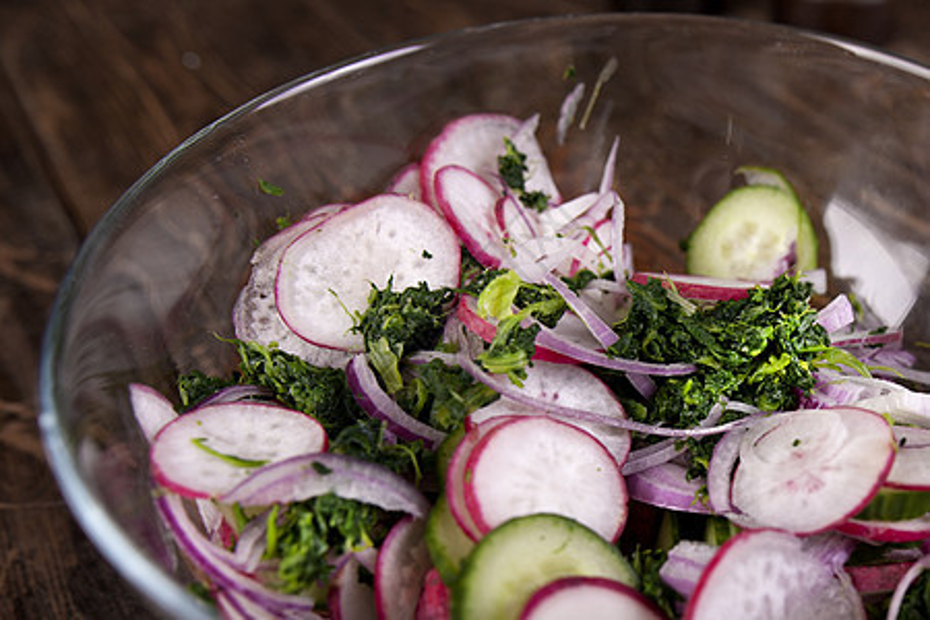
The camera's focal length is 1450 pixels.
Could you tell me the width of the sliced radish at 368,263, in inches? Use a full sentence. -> The breadth of the sliced radish at 368,263 is about 1.7 in.
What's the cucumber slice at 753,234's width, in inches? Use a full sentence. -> From the image, the width of the cucumber slice at 753,234 is estimated at 1.3 in.
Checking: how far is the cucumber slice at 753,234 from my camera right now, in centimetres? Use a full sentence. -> The cucumber slice at 753,234 appears at a camera distance of 36.6 cm.
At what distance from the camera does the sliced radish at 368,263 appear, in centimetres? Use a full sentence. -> In camera coordinates, the sliced radish at 368,263 has a depth of 33.3 cm.
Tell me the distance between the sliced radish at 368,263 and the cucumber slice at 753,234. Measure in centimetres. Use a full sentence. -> The estimated distance from the cucumber slice at 753,234 to the sliced radish at 368,263 is 10.1 cm.
